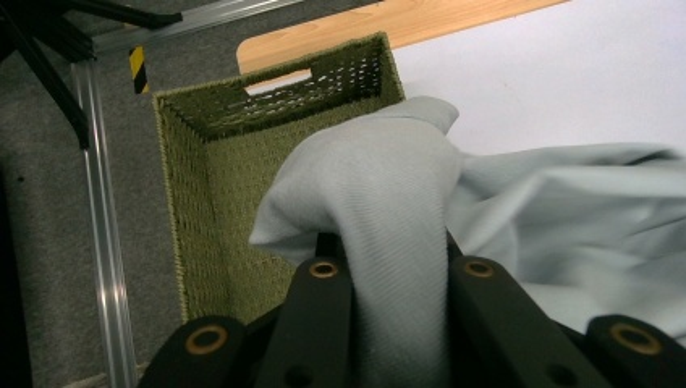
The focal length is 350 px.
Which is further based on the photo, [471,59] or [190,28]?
[190,28]

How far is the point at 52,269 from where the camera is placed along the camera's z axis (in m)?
1.137

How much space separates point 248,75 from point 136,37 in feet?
3.899

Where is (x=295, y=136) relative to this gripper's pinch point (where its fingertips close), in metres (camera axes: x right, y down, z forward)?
(-0.073, -0.084, 0.355)

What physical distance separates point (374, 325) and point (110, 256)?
4.284ft

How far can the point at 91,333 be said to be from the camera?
42.72 inches

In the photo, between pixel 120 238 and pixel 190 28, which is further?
pixel 190 28

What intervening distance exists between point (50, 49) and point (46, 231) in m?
0.686

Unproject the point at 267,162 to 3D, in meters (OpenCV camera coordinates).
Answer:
(-0.100, -0.042, 0.464)

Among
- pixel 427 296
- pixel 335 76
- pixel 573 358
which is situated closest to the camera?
pixel 573 358

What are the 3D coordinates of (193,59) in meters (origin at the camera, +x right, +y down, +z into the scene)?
(-0.536, -0.484, 1.249)

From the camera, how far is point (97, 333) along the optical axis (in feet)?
3.556

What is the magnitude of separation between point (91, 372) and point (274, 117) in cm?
111.2

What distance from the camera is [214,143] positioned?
47.6 centimetres

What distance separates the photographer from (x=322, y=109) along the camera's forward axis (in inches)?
18.54

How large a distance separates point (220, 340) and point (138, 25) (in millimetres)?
1475

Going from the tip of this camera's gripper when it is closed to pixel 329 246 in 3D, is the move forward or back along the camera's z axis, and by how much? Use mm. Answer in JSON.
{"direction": "back", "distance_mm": 22}

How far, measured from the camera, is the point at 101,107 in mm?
1238

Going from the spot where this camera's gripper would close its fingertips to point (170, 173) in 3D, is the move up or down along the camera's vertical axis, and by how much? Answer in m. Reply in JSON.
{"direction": "up", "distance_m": 0.028}

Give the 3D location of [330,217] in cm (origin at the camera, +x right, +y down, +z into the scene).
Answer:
(-0.3, 0.5, 8.4)

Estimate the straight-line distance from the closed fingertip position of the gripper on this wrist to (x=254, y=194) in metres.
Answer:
0.365

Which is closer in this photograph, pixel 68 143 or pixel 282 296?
pixel 282 296

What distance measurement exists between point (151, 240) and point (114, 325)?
0.917 feet

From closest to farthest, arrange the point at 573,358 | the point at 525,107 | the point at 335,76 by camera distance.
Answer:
the point at 573,358
the point at 335,76
the point at 525,107

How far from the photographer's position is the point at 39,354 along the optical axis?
108.4 centimetres

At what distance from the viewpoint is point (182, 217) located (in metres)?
0.358

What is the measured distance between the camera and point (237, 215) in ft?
1.486
